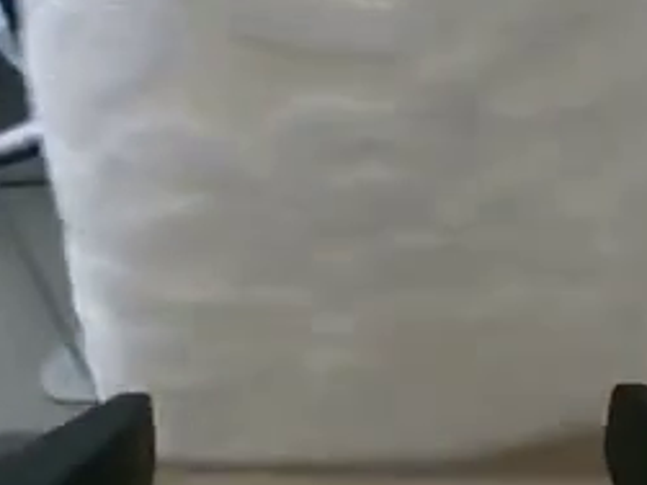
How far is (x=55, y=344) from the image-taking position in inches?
88.38

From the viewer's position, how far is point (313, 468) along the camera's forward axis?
197 mm

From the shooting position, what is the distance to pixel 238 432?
7.76 inches

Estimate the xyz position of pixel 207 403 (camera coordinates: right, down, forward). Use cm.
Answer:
(-2.7, 3.8, 19.6)

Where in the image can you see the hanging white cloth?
[570,114]

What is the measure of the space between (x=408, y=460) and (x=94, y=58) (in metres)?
0.114

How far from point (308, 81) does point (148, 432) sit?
0.090 meters

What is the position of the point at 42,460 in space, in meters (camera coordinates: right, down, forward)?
(-0.027, 0.021, 0.080)

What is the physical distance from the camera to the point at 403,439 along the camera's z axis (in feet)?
0.622

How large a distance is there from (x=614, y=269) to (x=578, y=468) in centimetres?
4.8

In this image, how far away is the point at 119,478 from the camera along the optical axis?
0.290ft

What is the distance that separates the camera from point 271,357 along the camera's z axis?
0.622 ft

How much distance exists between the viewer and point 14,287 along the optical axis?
8.620ft

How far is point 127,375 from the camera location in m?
0.200
